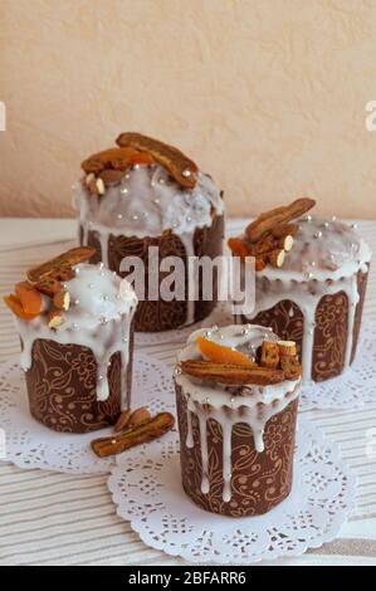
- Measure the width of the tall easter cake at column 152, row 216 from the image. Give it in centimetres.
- approx. 11.4 cm
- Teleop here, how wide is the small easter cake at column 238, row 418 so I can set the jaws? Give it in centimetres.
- approx. 7.7 cm
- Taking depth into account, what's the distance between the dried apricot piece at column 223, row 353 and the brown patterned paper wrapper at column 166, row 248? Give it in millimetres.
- approx. 230 mm
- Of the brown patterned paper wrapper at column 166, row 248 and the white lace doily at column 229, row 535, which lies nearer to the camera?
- the white lace doily
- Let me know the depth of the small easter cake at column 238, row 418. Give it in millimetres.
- approx. 987 mm
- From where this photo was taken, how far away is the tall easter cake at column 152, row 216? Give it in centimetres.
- approx. 119.8 cm
